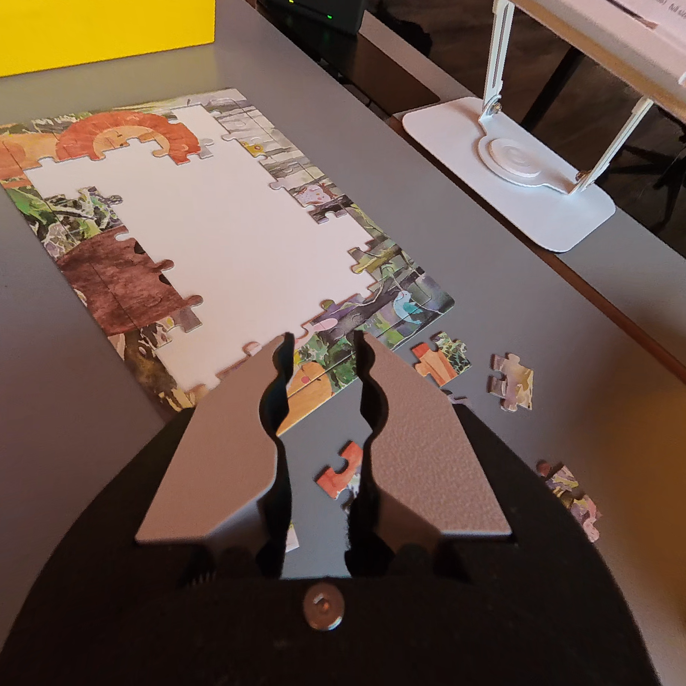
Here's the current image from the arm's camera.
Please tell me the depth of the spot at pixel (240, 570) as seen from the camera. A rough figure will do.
0.05 metres, roughly.
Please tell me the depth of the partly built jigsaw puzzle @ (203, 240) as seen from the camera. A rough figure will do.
0.24 metres, roughly.
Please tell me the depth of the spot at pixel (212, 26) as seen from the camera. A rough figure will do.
0.37 metres, roughly.
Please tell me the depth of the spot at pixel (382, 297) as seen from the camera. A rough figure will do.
0.26 metres, roughly.
